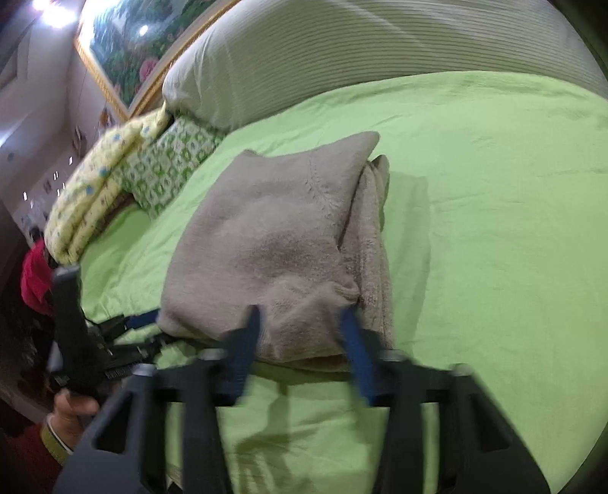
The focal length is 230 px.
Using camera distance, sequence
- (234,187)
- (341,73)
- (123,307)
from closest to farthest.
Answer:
(234,187), (123,307), (341,73)

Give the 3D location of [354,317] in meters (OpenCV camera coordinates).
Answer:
(0.024, 0.030, 0.104)

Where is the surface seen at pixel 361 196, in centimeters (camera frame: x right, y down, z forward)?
(4.7, -4.4, 18.0)

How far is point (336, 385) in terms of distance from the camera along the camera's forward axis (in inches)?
5.59

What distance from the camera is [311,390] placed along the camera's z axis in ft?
0.48

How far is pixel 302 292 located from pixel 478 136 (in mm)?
308

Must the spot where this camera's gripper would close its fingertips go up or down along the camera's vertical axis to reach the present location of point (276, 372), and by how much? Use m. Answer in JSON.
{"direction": "down", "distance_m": 0.058}

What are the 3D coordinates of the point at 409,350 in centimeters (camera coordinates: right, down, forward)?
(7.0, 6.5, 13.2)

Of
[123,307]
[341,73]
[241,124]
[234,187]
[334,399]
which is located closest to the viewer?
[334,399]

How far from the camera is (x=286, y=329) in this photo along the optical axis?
0.13 metres

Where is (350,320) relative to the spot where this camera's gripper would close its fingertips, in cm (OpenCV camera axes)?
(2.1, -0.5, -2.6)

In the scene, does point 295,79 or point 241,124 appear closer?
point 295,79

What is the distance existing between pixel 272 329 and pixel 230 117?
0.68m

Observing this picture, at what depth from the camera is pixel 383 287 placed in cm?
14.5

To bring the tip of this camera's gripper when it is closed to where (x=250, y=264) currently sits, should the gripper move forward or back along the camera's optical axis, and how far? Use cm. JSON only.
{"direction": "forward", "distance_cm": 5.1}

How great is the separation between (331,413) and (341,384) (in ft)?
0.07

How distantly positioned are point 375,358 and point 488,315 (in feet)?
0.36

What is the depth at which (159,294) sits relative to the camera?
312 millimetres

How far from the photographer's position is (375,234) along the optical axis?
6.13 inches

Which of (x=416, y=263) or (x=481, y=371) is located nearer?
(x=481, y=371)

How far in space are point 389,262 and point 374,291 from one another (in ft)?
0.18

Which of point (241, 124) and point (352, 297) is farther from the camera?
point (241, 124)

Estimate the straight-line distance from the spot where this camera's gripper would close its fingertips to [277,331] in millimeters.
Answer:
19

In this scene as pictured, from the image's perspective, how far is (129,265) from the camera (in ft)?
1.52

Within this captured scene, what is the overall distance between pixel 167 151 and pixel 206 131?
5.82 inches

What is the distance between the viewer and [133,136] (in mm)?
545

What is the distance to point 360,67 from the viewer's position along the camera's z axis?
0.38 meters
